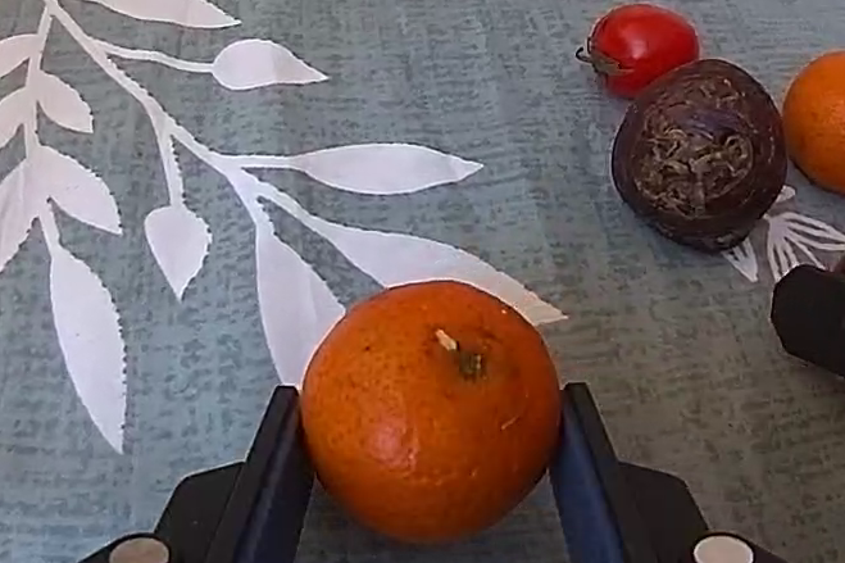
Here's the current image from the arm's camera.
<question>Should the small red fruit at pixel <634, 44> go left or right if it is to be horizontally centred in this photo?</question>
<answer>left</answer>
<question>Relative to the small red fruit at pixel <634, 44>, is the orange at pixel <435, 386> farther from or closer to the camera?</question>
<answer>closer</answer>
<question>Toward the small red fruit at pixel <634, 44>, does the dark passion fruit at pixel <698, 160> need to move up or down in the image?</question>
<answer>up</answer>
